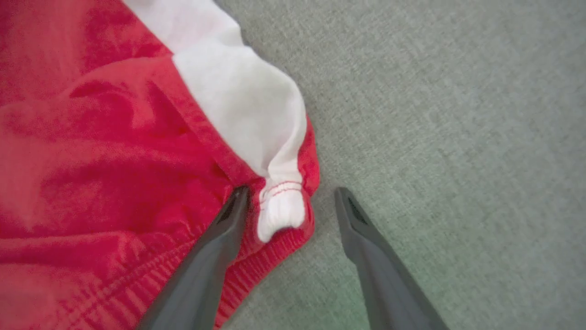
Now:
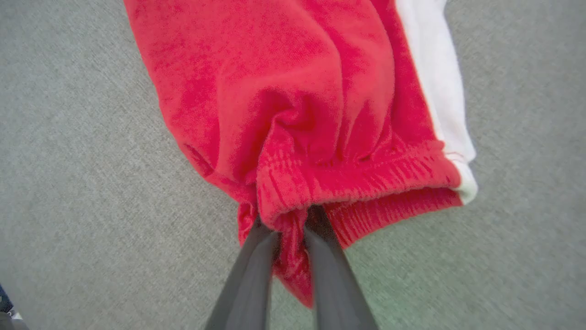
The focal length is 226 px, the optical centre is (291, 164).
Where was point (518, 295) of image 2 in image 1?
out of view
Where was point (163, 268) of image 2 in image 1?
out of view
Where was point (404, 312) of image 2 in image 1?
out of view
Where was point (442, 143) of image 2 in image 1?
moved
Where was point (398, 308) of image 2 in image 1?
out of view
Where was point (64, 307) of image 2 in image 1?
out of view
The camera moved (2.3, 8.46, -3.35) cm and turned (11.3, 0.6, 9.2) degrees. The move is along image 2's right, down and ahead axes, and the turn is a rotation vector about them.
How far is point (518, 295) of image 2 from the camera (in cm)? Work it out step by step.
Match in image 1: out of view, so can't triangulate
Estimated depth ≈ 10.2 cm
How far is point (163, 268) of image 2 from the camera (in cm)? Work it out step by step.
Match in image 1: out of view, so can't triangulate
Estimated depth ≈ 11.5 cm
